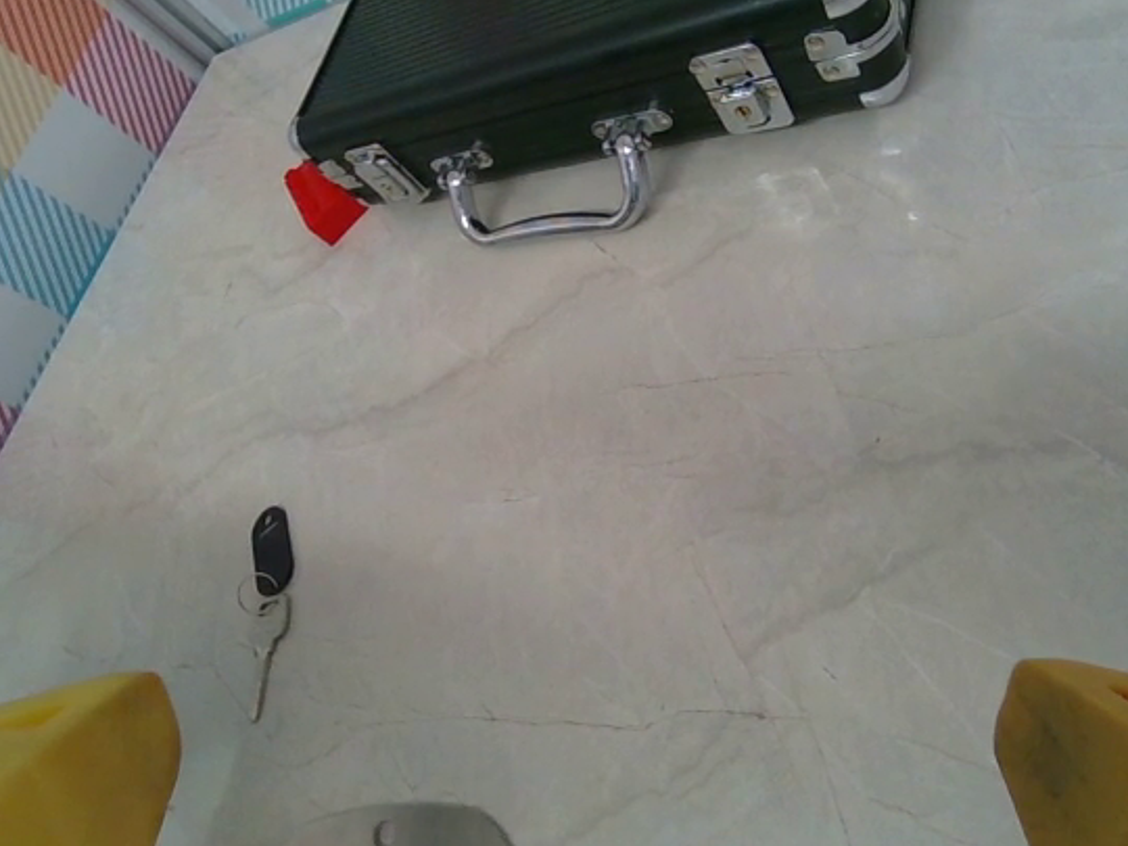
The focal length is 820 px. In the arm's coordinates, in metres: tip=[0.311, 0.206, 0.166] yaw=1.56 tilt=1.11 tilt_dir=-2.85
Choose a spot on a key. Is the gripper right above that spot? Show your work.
Key: at (272, 621)
Where the gripper would land: (901, 823)
Error right in the image ≈ -0.253 m
Error up in the image ≈ 0.093 m
Image right, in the arm's axes = (cos(yaw), sin(yaw)) = (cos(1.56), sin(1.56)) = (0.011, 1.000)
Image up, in the arm's axes = (-sin(yaw), cos(yaw)) = (-1.000, 0.011)
Move = error right · image right + error up · image up = -0.253 · (0.011, 1.000) + 0.093 · (-1.000, 0.011) = (-0.096, -0.252) m
Target = tip + move = (0.311, 0.206) + (-0.096, -0.252) = (0.215, -0.046) m
Length of the move = √((-0.096)² + (-0.252)²) = 0.270 m
Lined up (within 0.02 m)? 0.270 ≥ 0.02, so no
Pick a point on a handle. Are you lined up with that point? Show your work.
Handle: at (625, 134)
Where the gripper would land: (901, 823)
Error right in the image ≈ -0.048 m
Error up in the image ≈ 0.246 m
Image right, in the arm's axes = (cos(yaw), sin(yaw)) = (cos(1.56), sin(1.56)) = (0.011, 1.000)
Image up, in the arm's axes = (-sin(yaw), cos(yaw)) = (-1.000, 0.011)
Move = error right · image right + error up · image up = -0.048 · (0.011, 1.000) + 0.246 · (-1.000, 0.011) = (-0.247, -0.045) m
Target = tip + move = (0.311, 0.206) + (-0.247, -0.045) = (0.064, 0.161) m
Length of the move = √((-0.247)² + (-0.045)²) = 0.251 m
Lined up (within 0.02 m)? 0.251 ≥ 0.02, so no
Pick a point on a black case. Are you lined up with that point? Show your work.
Black case: at (508, 24)
Where the gripper would land: (901, 823)
Error right in the image ≈ -0.081 m
Error up in the image ≈ 0.300 m
Image right, in the arm's axes = (cos(yaw), sin(yaw)) = (cos(1.56), sin(1.56)) = (0.011, 1.000)
Image up, in the arm's axes = (-sin(yaw), cos(yaw)) = (-1.000, 0.011)
Move = error right · image right + error up · image up = -0.081 · (0.011, 1.000) + 0.300 · (-1.000, 0.011) = (-0.301, -0.078) m
Target = tip + move = (0.311, 0.206) + (-0.301, -0.078) = (0.010, 0.128) m
Length of the move = √((-0.301)² + (-0.078)²) = 0.311 m
Lined up (within 0.02 m)? 0.311 ≥ 0.02, so no
